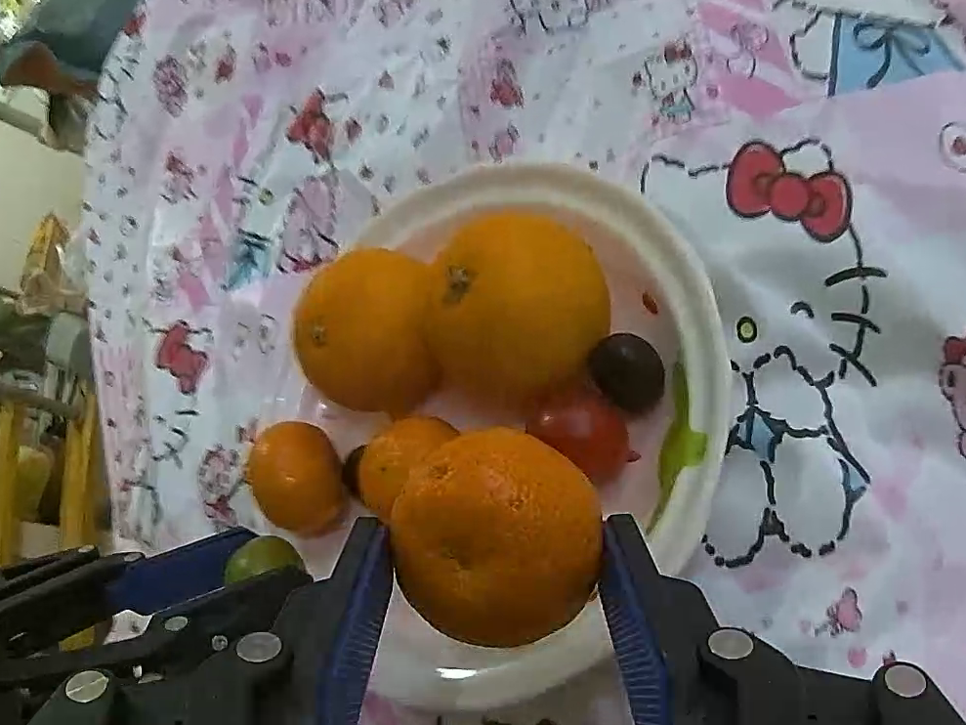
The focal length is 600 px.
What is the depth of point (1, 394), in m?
1.110
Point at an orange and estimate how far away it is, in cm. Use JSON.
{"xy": [497, 537], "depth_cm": 10.6}
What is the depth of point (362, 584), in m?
0.095
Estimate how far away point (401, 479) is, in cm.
19.2
